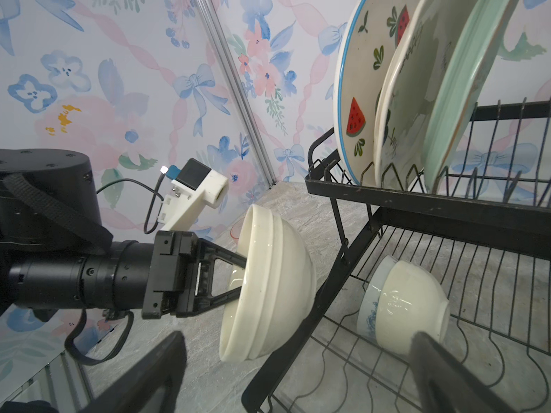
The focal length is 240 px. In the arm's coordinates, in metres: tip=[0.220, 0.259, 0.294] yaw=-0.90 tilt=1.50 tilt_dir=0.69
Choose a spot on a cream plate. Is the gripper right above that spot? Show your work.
Cream plate: at (405, 109)
Spot straight below the gripper: below the image
Offset right in the image ~ 0.122 m
Offset up in the image ~ 0.192 m
Image right, in the arm's axes = (cos(yaw), sin(yaw)) = (cos(-0.90), sin(-0.90)) = (0.622, -0.783)
Image up, in the arm's axes = (-sin(yaw), cos(yaw)) = (0.783, 0.622)
Move = offset right * image right + offset up * image up = 0.122 * (0.622, -0.783) + 0.192 * (0.783, 0.622) = (0.226, 0.024) m
Goal = tip + move = (0.220, 0.259) + (0.226, 0.024) = (0.446, 0.283) m
Distance to move = sqrt(0.226**2 + 0.024**2) = 0.227 m
Lined up (within 0.02 m)? 0.227 >= 0.02, so no
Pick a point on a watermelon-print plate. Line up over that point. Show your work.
Watermelon-print plate: at (358, 90)
Spot straight below the gripper: below the image
Offset right in the image ~ 0.080 m
Offset up in the image ~ 0.198 m
Image right, in the arm's axes = (cos(yaw), sin(yaw)) = (cos(-0.90), sin(-0.90)) = (0.622, -0.783)
Image up, in the arm's axes = (-sin(yaw), cos(yaw)) = (0.783, 0.622)
Move = offset right * image right + offset up * image up = 0.080 * (0.622, -0.783) + 0.198 * (0.783, 0.622) = (0.205, 0.061) m
Goal = tip + move = (0.220, 0.259) + (0.205, 0.061) = (0.425, 0.320) m
Distance to move = sqrt(0.205**2 + 0.061**2) = 0.214 m
Lined up to begin with (within 0.02 m)? 0.214 >= 0.02, so no
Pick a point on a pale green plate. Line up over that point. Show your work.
Pale green plate: at (461, 90)
Spot straight below the gripper: below the image
Offset right in the image ~ 0.128 m
Offset up in the image ~ 0.115 m
Image right, in the arm's axes = (cos(yaw), sin(yaw)) = (cos(-0.90), sin(-0.90)) = (0.622, -0.783)
Image up, in the arm's axes = (-sin(yaw), cos(yaw)) = (0.783, 0.622)
Move = offset right * image right + offset up * image up = 0.128 * (0.622, -0.783) + 0.115 * (0.783, 0.622) = (0.170, -0.029) m
Goal = tip + move = (0.220, 0.259) + (0.170, -0.029) = (0.390, 0.230) m
Distance to move = sqrt(0.170**2 + (-0.029)**2) = 0.172 m
Lined up to begin with (within 0.02 m)? 0.172 >= 0.02, so no
